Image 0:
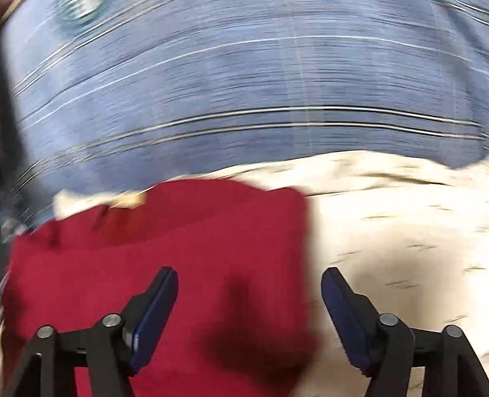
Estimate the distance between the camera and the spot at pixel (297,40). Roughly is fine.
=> Around 0.19 meters.
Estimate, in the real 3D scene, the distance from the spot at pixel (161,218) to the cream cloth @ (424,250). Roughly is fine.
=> Around 0.23 meters.
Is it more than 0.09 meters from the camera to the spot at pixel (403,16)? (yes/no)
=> Yes.
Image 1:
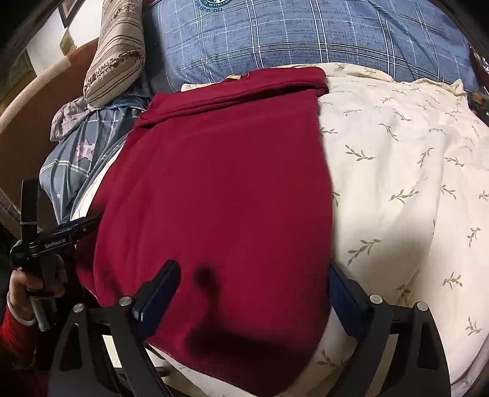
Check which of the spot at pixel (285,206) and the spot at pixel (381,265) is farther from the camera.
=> The spot at pixel (285,206).
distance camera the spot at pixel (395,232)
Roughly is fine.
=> Around 0.09 meters.
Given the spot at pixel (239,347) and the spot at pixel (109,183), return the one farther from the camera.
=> The spot at pixel (109,183).
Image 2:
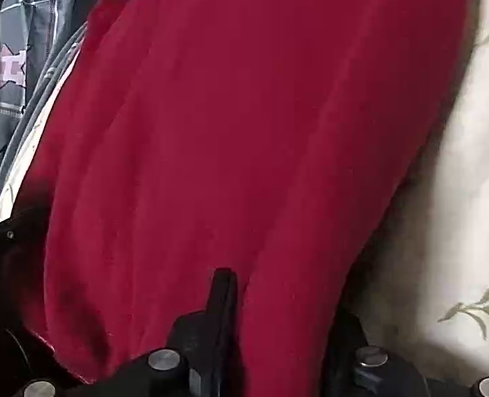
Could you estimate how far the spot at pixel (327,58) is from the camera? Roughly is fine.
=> Around 0.13 meters.
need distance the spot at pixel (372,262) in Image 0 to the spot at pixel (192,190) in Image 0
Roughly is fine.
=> Around 0.17 meters.
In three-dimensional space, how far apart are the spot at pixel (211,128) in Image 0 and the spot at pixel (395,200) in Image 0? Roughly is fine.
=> Around 0.19 meters.
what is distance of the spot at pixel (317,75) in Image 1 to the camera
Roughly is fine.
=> Around 0.23 meters.
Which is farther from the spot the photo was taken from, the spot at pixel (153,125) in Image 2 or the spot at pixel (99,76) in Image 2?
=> The spot at pixel (99,76) in Image 2.
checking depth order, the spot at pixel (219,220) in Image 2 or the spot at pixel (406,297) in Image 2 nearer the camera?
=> The spot at pixel (406,297) in Image 2.
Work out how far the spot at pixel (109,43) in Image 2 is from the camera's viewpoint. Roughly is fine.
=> Around 0.28 meters.
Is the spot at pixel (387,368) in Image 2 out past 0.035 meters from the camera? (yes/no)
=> Yes.
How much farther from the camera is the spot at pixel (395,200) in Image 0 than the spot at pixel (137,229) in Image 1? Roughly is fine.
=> 0.03 meters.
